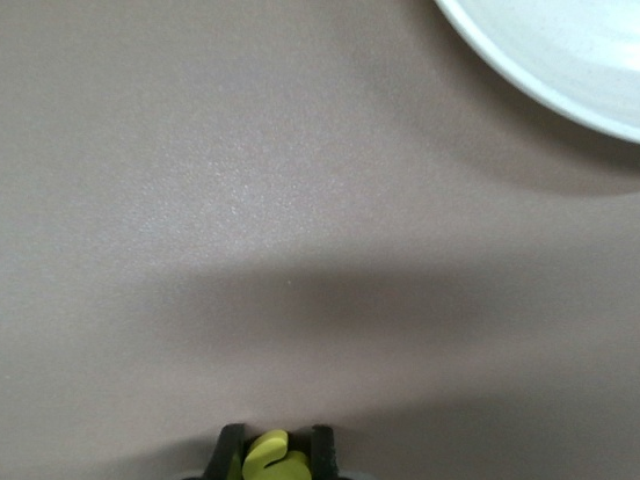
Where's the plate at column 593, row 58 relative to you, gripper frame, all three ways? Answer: 102 millimetres to the right; 135 millimetres up; 11 millimetres back
